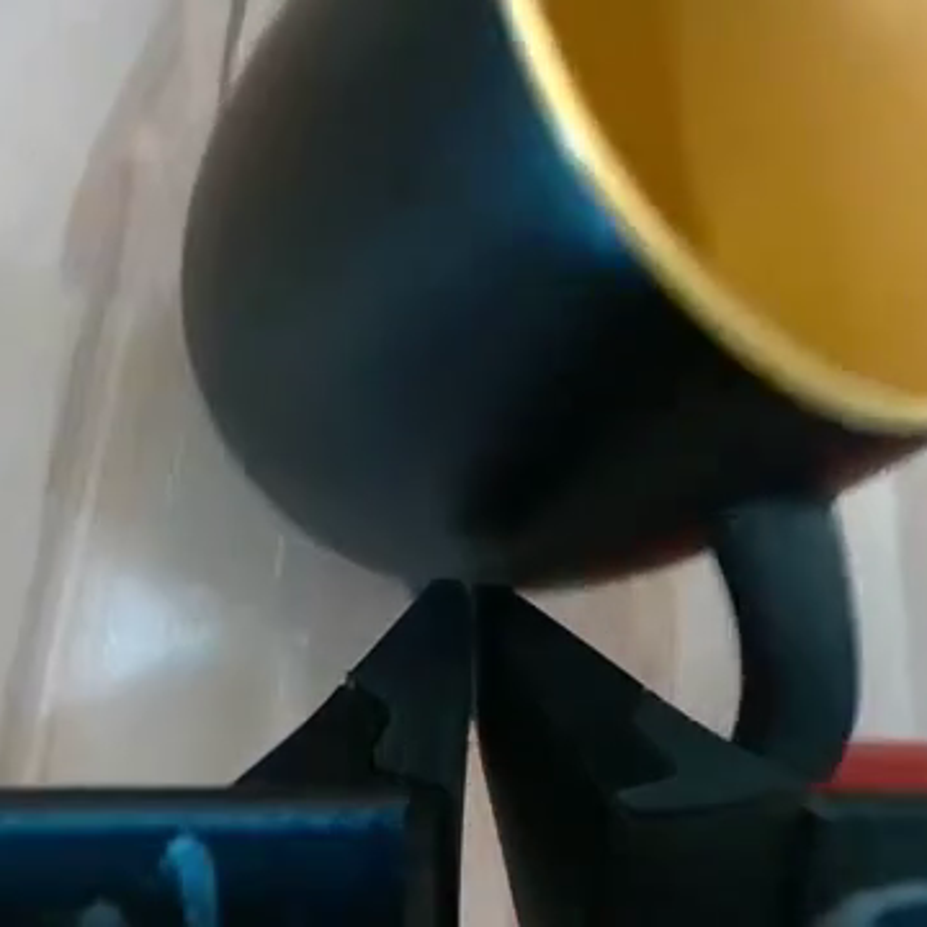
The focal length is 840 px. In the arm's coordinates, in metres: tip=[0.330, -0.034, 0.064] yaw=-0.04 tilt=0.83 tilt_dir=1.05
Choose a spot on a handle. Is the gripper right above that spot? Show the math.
Handle: at (799, 632)
Going straight down, the gripper lands at: (309, 673)
Error right in the image ≈ 0.018 m
Error up in the image ≈ -0.006 m, after correcting for the viewing angle (in raw pixels, the point is above the landing spot)
Image right, in the arm's axes = (cos(yaw), sin(yaw)) = (cos(-0.04), sin(-0.04)) = (0.999, -0.040)
Image up, in the arm's axes = (-sin(yaw), cos(yaw)) = (0.040, 0.999)
Move = error right × image right + error up × image up = 0.018 × (0.999, -0.040) + (-0.006) × (0.040, 0.999) = (0.018, -0.007) m
New position = tip + move = (0.330, -0.034) + (0.018, -0.007) = (0.348, -0.041) m
Length of the move = √(0.018² + (-0.007)²) = 0.019 m
Lined up (within 0.02 m)? 0.019 < 0.02, so yes
